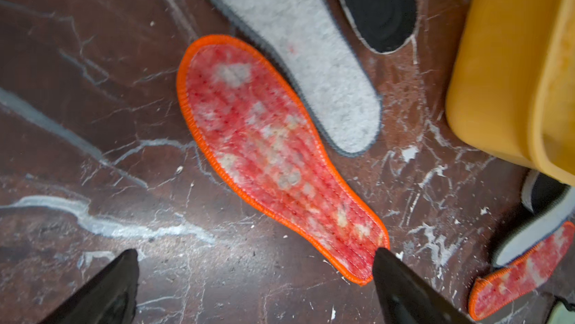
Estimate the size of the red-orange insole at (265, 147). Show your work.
True size ≈ 22.7 cm
Edges: (194, 42), (357, 284)
Apparent size = √((357 - 194)² + (284 - 42)²) = 292 px
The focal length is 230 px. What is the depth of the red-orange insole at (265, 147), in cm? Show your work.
Depth = focal length × true size / apparent size = 230 × 22.7 / 292 = 17.9 cm
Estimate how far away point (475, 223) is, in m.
0.276
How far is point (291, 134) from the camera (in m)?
0.166
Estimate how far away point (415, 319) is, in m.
0.069
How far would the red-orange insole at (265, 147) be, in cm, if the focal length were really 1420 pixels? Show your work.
Depth = focal length × true size / apparent size = 1420 × 22.7 / 292 = 110.4 cm
